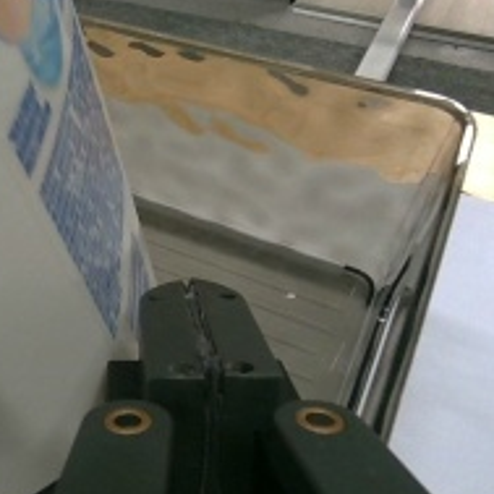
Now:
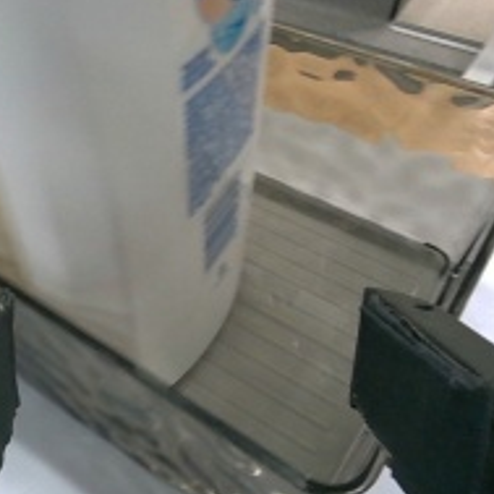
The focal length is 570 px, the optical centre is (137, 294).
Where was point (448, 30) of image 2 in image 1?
[347, 7]
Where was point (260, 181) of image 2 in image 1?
[146, 209]
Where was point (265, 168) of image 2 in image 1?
[152, 194]
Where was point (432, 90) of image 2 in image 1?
[327, 92]
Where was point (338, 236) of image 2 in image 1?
[246, 268]
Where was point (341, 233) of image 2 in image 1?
[249, 264]
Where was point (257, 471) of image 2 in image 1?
out of view
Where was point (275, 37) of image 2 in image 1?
[135, 42]
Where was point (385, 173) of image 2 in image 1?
[289, 191]
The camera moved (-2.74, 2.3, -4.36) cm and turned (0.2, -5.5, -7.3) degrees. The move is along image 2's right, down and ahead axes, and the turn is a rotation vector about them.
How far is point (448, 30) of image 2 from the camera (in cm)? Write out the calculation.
Match in image 1: (347, 7)
Lens distortion: small
Corrected for the turn = (347, 7) rotated by (-0.2, 5.5, 7.3) degrees = (448, 31)
Parallax in y = 31 - 30 = 1 px, too small to triangulate
Depth ≈ 141.6 cm
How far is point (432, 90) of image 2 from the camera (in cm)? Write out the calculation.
Match in image 1: (327, 92)
Lens distortion: small
Corrected for the turn = (327, 92) rotated by (-0.2, 5.5, 7.3) degrees = (415, 117)
Parallax in y = 117 - 90 = 27 px
Pixels from centre = 117 - 294 = -177 px
Depth = (focal length * move down - pixels from centre * move ahead) / parallax = (570 * 2.3 - (-177) * (-4.36)) / 27 = (1311 - 771.72) / 27 = 539.28 / 27 = 20.0 cm
